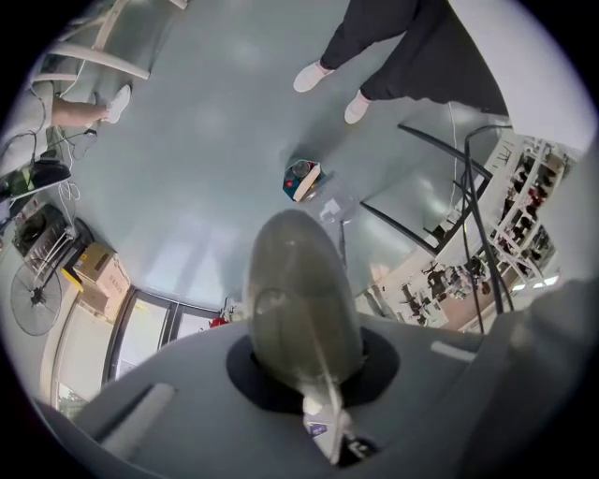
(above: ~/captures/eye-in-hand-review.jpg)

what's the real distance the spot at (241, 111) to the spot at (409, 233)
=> 123.7 centimetres
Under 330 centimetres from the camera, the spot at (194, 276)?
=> Yes
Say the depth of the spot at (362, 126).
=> 75.4 centimetres
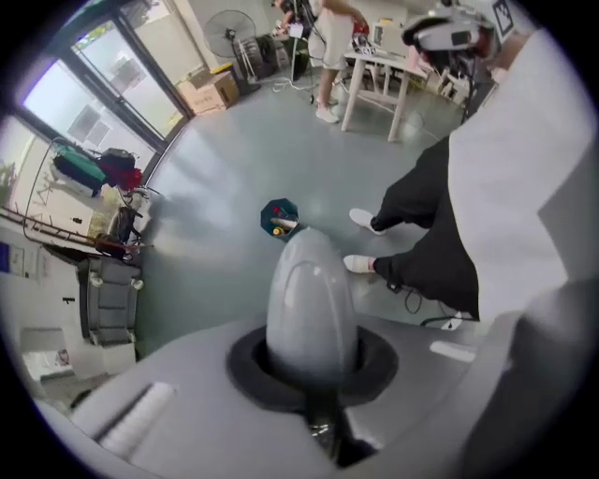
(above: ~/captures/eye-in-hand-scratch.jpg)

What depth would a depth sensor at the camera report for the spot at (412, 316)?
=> 83.2 centimetres
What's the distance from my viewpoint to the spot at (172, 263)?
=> 112.7 centimetres
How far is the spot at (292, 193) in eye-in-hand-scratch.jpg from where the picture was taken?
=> 112.7 centimetres
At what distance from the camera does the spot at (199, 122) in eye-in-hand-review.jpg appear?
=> 57.1 centimetres
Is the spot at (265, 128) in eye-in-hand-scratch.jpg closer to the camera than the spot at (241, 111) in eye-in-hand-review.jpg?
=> No
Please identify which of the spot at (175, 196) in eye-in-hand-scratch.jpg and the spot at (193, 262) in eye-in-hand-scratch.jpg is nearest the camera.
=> The spot at (193, 262) in eye-in-hand-scratch.jpg
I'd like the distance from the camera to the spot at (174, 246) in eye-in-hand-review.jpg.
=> 108.5 centimetres
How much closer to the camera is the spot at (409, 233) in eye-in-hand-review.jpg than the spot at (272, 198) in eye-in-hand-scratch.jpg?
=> 35.4 centimetres
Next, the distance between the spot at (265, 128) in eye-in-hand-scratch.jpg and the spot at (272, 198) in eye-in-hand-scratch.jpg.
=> 96.3 centimetres
